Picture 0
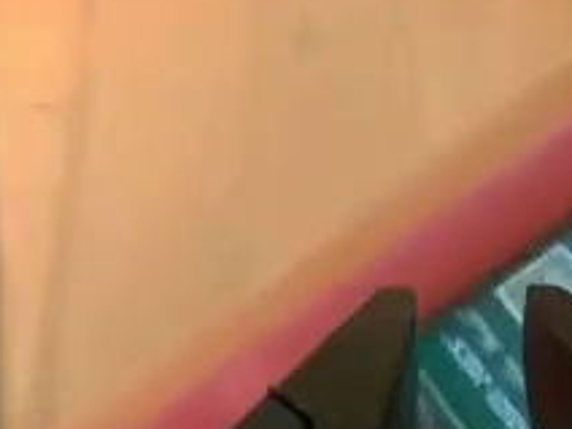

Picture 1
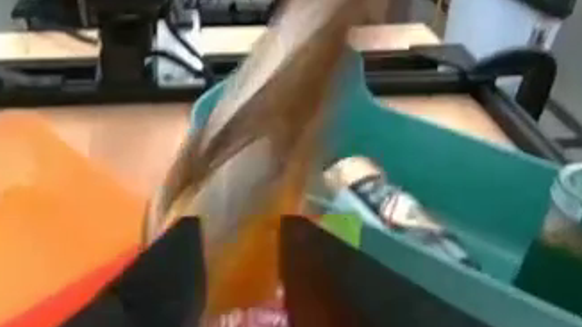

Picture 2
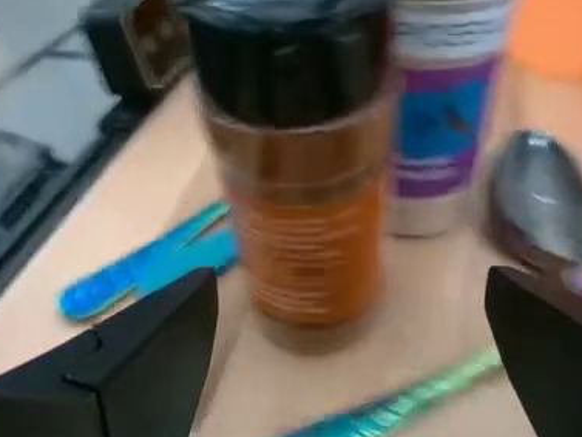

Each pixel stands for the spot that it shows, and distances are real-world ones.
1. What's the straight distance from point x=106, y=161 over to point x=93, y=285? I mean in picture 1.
around 8.2 in
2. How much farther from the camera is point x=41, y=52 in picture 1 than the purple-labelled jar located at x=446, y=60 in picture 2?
19.4 in
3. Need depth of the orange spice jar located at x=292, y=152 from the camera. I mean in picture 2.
around 4.0 in
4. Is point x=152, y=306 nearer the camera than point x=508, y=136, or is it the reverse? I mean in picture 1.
point x=152, y=306
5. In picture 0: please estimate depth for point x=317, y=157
around 8.9 in
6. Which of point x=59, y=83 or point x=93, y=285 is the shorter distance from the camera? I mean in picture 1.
point x=93, y=285
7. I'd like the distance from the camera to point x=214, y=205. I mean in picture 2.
around 7.8 in
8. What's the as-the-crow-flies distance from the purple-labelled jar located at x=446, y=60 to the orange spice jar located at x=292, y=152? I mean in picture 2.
around 2.3 in
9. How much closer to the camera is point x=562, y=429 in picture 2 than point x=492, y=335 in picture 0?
3.1 in
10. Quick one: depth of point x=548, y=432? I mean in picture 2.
around 3.3 in
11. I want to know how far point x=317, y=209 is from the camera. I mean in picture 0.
around 8.7 in
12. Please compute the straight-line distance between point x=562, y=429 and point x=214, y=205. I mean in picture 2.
around 5.7 in
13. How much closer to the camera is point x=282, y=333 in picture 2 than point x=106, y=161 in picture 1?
13.3 in
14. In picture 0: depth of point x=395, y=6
around 9.4 in
